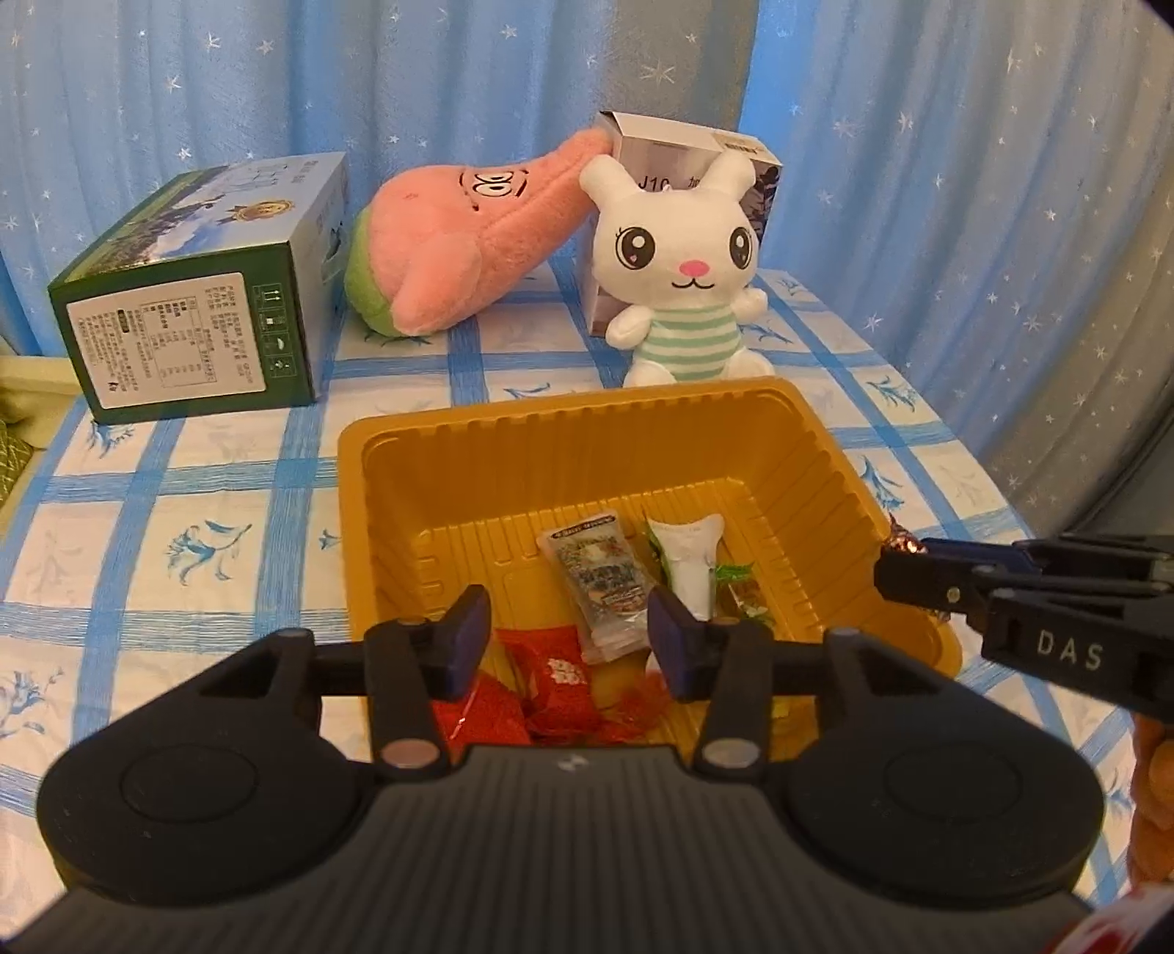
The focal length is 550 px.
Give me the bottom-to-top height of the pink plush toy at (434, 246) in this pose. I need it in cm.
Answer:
14.3 cm.
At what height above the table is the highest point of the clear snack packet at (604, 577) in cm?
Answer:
3.2 cm.
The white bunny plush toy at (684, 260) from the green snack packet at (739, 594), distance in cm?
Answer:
21.3 cm.
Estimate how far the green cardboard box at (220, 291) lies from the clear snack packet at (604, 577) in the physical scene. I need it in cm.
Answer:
29.0 cm.
